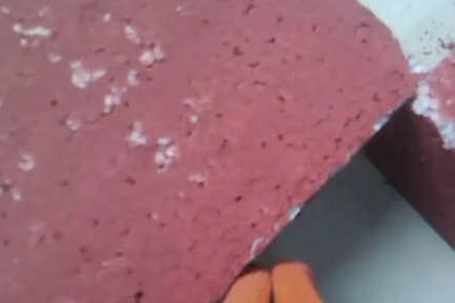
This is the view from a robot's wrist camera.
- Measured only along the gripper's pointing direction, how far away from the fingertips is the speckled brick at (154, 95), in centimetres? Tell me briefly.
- 1.1 cm.
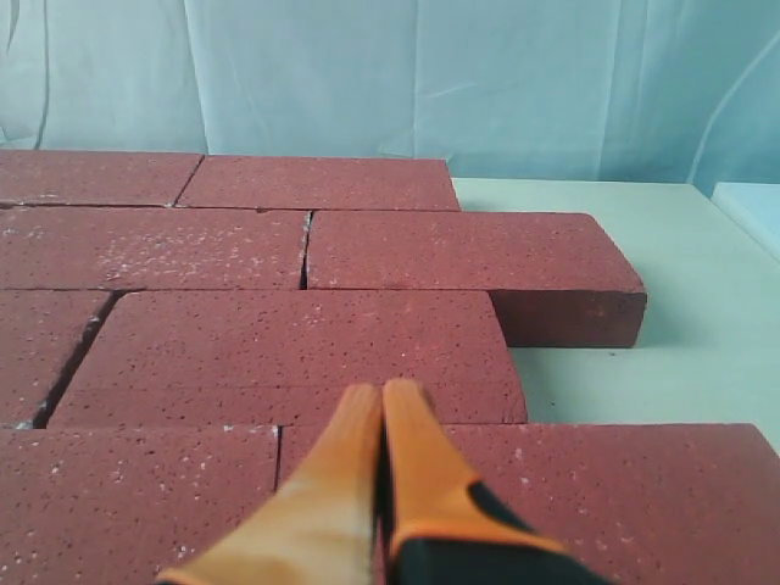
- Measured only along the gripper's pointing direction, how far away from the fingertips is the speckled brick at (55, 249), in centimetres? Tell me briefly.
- 30.7 cm.
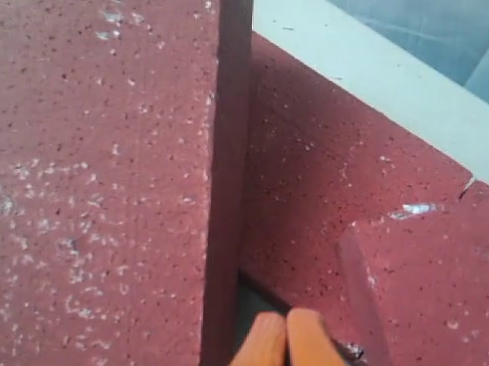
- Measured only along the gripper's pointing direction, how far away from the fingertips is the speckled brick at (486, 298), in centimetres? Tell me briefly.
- 6.8 cm.
